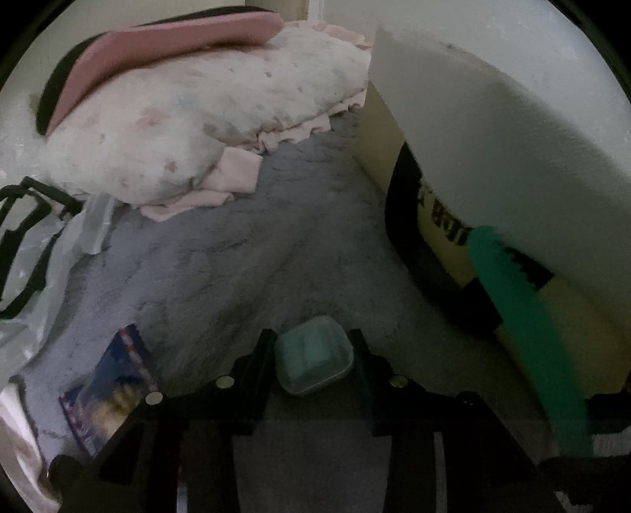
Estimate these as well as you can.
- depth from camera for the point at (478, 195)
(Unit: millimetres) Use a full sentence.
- The depth of the point at (478, 195) is 60 mm.
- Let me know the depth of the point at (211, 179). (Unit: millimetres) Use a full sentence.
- The z-distance from the camera to the point at (211, 179) is 161 mm.
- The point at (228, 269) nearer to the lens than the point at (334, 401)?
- No
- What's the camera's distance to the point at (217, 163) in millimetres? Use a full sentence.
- The camera is separated from the point at (217, 163) by 158 mm.
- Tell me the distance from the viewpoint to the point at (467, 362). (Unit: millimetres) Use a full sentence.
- Along the camera's viewing axis, the point at (467, 362) is 121 mm out.
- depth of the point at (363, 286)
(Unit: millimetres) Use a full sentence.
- From where the picture was taken, the point at (363, 286) is about 147 mm away.
